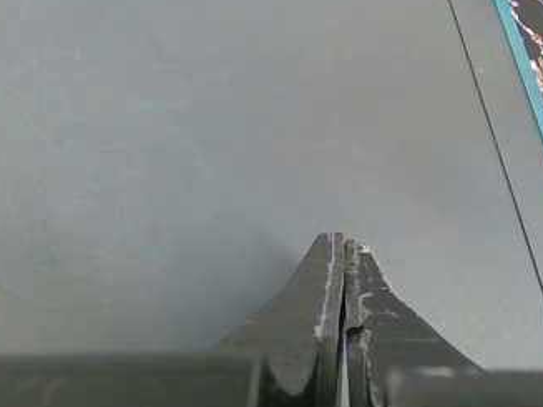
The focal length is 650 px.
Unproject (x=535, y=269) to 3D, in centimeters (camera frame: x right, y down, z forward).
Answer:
(7.5, 1.9, 17.8)

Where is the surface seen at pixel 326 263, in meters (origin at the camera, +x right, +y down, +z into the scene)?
(0.011, 0.011, 0.124)

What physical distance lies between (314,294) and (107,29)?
0.443 ft

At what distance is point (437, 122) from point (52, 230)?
4.52 inches

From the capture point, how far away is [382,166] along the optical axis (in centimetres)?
19.0

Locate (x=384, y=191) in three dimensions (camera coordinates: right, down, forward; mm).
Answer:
(33, -3, 187)

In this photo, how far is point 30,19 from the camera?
8.20 inches

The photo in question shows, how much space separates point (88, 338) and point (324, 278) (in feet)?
0.271

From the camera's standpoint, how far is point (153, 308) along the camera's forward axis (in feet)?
0.578

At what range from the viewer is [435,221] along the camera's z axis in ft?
0.602

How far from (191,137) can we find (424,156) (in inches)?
2.72

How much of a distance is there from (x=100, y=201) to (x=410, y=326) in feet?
0.383

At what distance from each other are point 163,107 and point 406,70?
0.076 metres

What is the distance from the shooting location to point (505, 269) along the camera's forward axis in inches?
7.02

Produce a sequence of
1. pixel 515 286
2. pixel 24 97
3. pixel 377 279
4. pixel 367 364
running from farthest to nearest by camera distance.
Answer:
pixel 24 97
pixel 515 286
pixel 377 279
pixel 367 364

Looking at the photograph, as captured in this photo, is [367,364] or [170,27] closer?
[367,364]

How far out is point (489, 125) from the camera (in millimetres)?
195

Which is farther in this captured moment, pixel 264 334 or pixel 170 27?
pixel 170 27

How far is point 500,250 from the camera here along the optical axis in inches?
7.10

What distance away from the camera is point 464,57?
203 mm

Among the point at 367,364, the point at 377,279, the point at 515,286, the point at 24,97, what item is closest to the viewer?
the point at 367,364

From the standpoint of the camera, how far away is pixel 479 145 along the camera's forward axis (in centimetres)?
19.2

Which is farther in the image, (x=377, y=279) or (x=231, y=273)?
(x=231, y=273)
